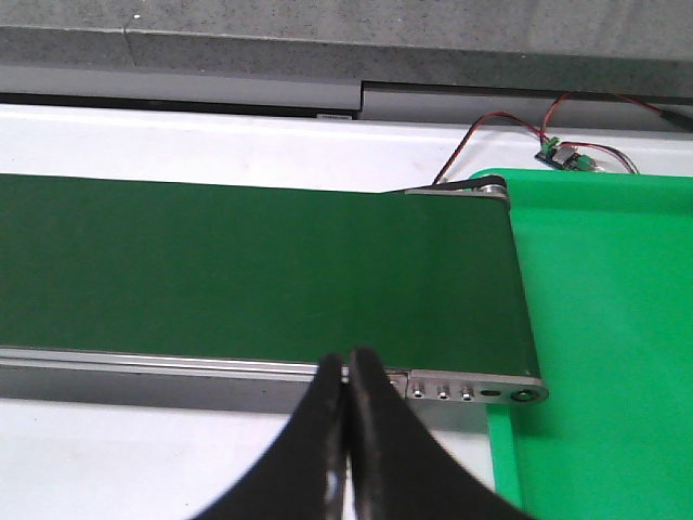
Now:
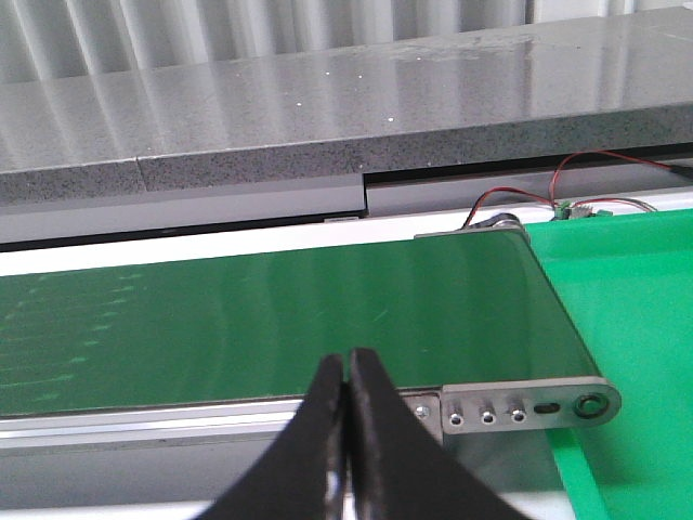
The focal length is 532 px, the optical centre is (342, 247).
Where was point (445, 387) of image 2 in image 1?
[414, 371]
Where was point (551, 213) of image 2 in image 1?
[538, 145]
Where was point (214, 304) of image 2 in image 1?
[216, 245]
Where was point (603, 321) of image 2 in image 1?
[555, 281]
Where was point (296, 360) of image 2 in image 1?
[290, 321]
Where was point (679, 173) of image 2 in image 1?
[668, 119]
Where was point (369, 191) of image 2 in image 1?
[366, 93]
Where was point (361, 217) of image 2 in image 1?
[354, 117]
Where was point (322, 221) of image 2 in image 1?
[314, 116]
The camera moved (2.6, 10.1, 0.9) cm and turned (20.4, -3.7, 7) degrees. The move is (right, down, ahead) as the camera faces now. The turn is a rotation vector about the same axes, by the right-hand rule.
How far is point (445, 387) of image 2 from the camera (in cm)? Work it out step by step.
In image 1: (414, 371)
Lens distortion: small
Corrected for the turn = (414, 371) rotated by (-20.4, 3.7, -7) degrees = (495, 588)
Parallax in y = 588 - 387 = 201 px
Pixels from centre = 588 - 247 = 341 px
Depth = (focal length · move down - pixels from centre · move ahead) / parallax = (532 · 10.1 - 341 · 0.9) / 201 = (5373.2 - 306.9) / 201 = 5066.3 / 201 = 25.2 cm
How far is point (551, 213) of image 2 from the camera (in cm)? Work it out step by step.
In image 1: (538, 145)
Lens distortion: small
Corrected for the turn = (538, 145) rotated by (-20.4, 3.7, -7) degrees = (573, 310)
Parallax in y = 310 - 213 = 97 px
Pixels from centre = 310 - 247 = 63 px
Depth = (focal length · move down - pixels from centre · move ahead) / parallax = (532 · 10.1 - 63 · 0.9) / 97 = (5373.2 - 56.7) / 97 = 5316.5 / 97 = 54.8 cm
